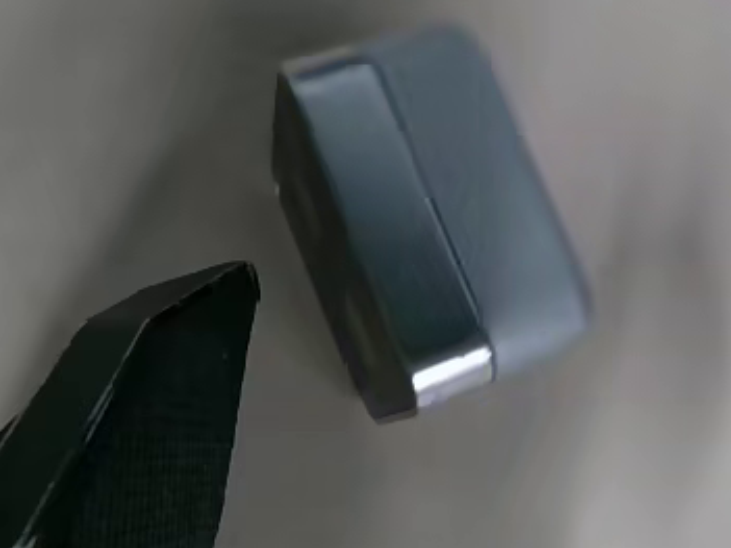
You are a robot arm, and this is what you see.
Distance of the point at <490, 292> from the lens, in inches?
About 3.8 inches
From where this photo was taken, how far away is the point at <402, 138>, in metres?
About 0.099 metres
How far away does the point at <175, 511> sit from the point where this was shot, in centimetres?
About 7.8 centimetres
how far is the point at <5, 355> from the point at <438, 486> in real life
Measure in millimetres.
About 60 millimetres
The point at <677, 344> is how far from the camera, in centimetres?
About 12.6 centimetres
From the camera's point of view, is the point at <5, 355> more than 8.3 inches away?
No
